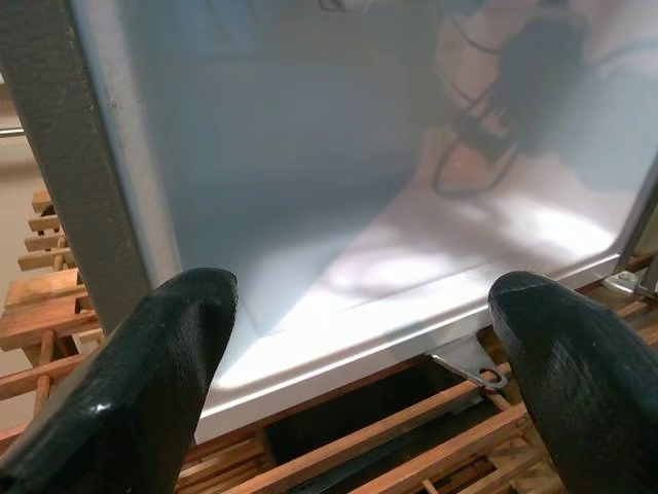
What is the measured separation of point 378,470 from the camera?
0.241 meters

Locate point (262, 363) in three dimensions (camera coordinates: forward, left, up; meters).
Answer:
(0.238, 0.039, -0.066)

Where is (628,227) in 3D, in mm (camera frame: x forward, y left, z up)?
(336, -241, 16)

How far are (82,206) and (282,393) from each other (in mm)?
149

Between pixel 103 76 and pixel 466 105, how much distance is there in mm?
378

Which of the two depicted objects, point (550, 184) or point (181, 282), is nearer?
point (181, 282)

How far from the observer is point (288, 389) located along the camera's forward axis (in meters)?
0.237

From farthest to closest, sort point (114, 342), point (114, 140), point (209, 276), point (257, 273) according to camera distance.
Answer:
point (257, 273)
point (114, 140)
point (209, 276)
point (114, 342)

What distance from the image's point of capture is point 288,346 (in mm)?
250

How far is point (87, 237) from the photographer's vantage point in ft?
0.463

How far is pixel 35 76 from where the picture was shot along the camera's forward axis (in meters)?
0.113

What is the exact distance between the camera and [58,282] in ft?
1.091

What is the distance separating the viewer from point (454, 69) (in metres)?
0.402

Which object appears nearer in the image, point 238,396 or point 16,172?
point 238,396

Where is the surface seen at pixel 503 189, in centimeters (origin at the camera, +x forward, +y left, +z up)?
(41.4, -17.1, 5.7)

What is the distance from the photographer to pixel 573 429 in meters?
0.069

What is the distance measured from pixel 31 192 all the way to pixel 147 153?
449 mm

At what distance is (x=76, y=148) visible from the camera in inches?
4.94

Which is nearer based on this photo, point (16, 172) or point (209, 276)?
point (209, 276)

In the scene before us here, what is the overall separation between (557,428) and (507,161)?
1.261ft

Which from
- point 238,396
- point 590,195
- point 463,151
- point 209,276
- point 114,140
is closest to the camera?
point 209,276

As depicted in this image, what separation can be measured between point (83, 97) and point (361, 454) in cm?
22.2
